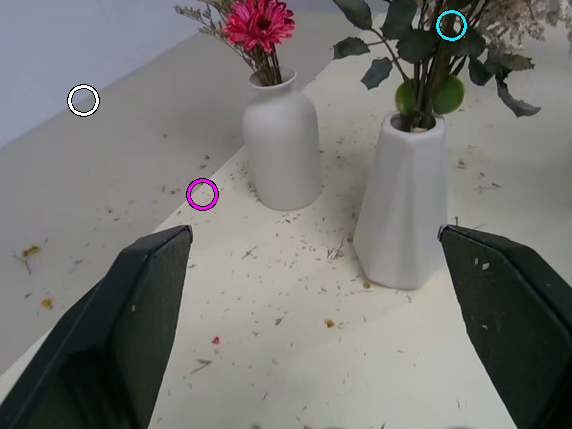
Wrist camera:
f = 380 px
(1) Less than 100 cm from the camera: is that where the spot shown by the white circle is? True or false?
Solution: True.
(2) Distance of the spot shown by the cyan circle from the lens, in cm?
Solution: 20.5 cm.
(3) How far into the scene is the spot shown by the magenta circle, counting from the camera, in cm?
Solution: 44.7 cm.
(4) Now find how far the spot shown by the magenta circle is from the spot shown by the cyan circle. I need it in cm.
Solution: 31.7 cm.
